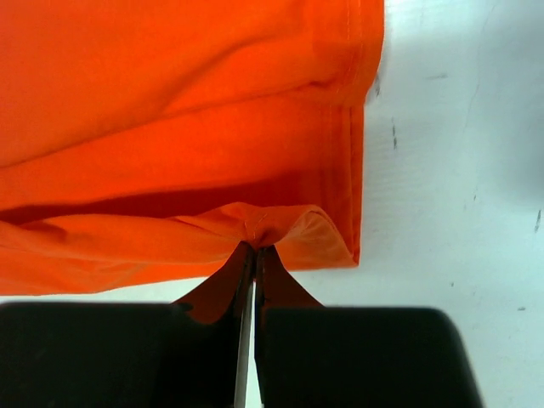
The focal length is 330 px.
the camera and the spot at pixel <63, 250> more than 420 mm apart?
no
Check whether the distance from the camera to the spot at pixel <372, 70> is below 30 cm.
yes
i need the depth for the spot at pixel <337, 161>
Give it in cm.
The depth is 20.3 cm.
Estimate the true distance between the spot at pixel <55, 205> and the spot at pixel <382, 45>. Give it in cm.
Best guess: 24.0 cm.
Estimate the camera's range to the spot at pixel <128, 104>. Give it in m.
Approximately 0.200 m.
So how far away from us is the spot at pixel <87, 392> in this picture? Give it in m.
Looks like 0.029 m.
